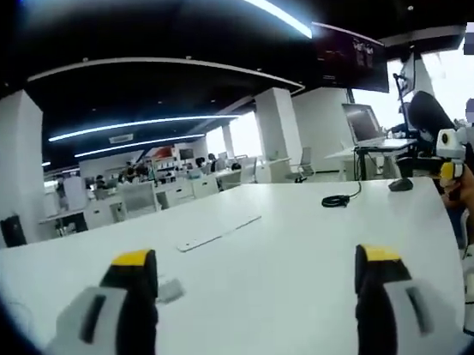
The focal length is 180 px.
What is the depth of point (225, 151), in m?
6.03
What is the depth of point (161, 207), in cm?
216.3
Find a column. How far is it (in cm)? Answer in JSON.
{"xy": [280, 139], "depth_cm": 438.2}
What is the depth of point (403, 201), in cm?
38.3
